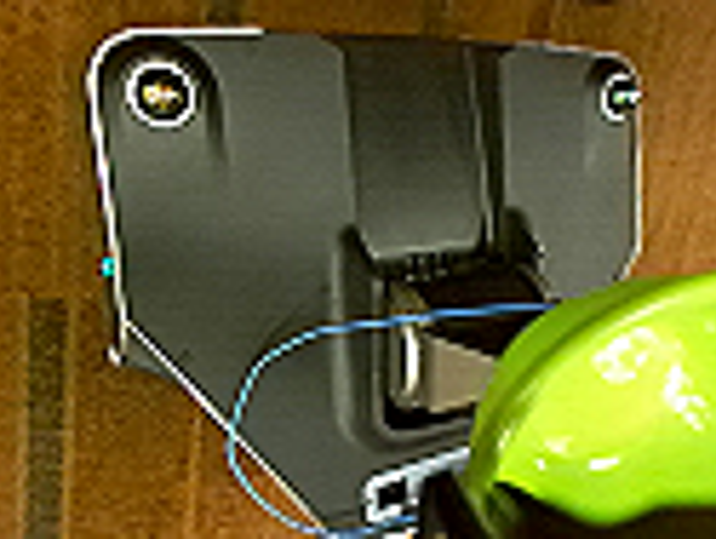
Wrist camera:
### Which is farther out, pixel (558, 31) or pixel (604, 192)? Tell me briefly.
Between pixel (558, 31) and pixel (604, 192), the one lying at greater depth is pixel (558, 31).

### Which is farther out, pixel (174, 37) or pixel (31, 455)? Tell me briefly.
Between pixel (174, 37) and pixel (31, 455), the one lying at greater depth is pixel (31, 455).

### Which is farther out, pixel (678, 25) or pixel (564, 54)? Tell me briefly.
Between pixel (678, 25) and pixel (564, 54), the one lying at greater depth is pixel (678, 25).

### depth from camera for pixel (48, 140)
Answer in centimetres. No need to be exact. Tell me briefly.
The distance between the lens and pixel (48, 140) is 67 cm.

